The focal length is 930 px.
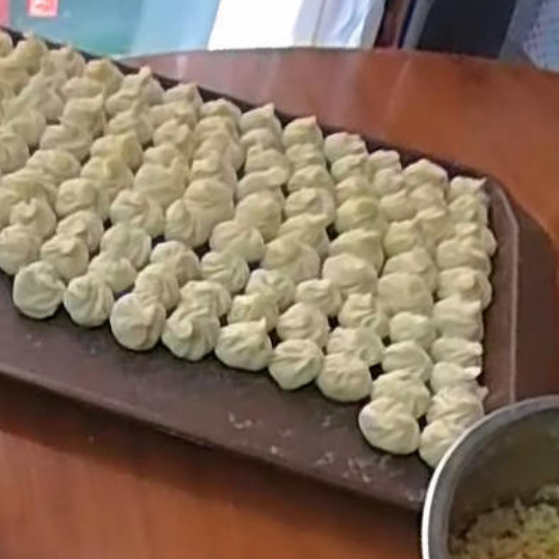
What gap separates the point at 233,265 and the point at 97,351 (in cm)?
9.0

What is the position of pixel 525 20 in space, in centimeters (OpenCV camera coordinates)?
(38.7, -40.7, 157.6)

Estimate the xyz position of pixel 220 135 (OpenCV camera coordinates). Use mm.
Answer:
(-37, -88, 585)

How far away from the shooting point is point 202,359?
0.45m

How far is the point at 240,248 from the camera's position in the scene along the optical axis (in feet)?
1.68

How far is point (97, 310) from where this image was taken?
0.45m

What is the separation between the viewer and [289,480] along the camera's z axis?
0.40m

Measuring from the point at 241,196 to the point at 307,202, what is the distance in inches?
1.66

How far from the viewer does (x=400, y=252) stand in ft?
1.79

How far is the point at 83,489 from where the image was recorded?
386 millimetres

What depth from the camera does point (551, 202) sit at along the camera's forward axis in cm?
101.1

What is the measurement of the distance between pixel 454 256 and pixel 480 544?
0.709ft

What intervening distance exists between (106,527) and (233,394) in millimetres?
96

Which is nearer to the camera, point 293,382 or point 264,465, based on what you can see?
point 264,465

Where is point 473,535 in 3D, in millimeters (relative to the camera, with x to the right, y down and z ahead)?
(78, 104, 376)

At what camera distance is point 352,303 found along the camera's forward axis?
1.618 ft

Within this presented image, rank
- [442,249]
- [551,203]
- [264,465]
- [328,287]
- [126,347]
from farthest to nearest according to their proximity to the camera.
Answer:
[551,203] > [442,249] > [328,287] > [126,347] > [264,465]

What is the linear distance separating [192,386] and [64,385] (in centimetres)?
6.6

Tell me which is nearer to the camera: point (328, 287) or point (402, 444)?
point (402, 444)

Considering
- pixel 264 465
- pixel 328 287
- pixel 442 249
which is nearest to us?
pixel 264 465

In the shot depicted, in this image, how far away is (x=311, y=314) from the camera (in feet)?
1.57

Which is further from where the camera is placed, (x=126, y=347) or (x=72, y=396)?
(x=126, y=347)

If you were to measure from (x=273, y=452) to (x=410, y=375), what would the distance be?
90 millimetres
